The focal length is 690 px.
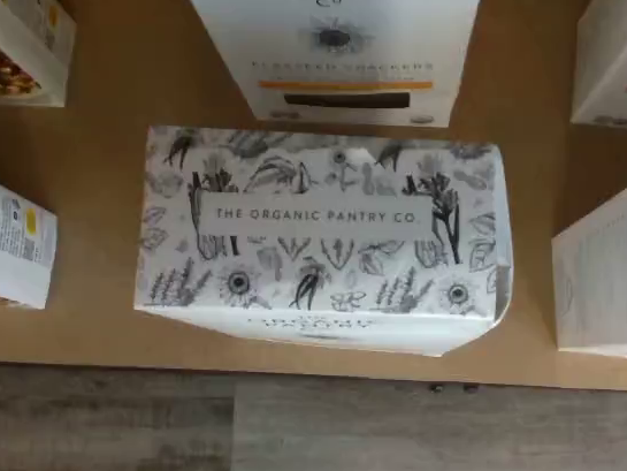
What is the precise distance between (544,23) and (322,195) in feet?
0.90

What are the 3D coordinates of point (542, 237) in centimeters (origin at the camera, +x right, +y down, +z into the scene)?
(13.4, 0.1, 40.3)

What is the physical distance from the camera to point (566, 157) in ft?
1.35

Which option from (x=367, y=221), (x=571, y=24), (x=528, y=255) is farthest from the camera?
(x=571, y=24)

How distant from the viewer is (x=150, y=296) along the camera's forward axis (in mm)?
231

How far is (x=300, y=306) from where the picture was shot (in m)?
0.23

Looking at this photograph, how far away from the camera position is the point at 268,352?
406mm

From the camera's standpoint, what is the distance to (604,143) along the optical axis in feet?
1.35

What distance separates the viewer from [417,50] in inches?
12.75

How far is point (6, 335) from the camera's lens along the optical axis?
1.382 feet

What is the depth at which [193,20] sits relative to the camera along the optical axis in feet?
1.49

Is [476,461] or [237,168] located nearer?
[237,168]

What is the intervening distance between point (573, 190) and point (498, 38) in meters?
0.11

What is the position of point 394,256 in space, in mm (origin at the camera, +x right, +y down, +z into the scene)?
(26, 7, 222)

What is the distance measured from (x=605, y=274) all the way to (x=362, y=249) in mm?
140

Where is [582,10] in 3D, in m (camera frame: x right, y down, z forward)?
(0.167, -0.139, 0.431)

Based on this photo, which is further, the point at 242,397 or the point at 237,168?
the point at 242,397

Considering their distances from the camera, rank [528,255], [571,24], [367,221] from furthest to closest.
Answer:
[571,24]
[528,255]
[367,221]

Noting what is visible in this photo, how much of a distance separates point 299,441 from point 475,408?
119 millimetres

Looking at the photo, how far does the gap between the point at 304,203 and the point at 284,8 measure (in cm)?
11.0

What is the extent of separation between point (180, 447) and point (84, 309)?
120 mm

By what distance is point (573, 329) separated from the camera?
1.169 feet

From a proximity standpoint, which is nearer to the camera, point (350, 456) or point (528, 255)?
point (528, 255)
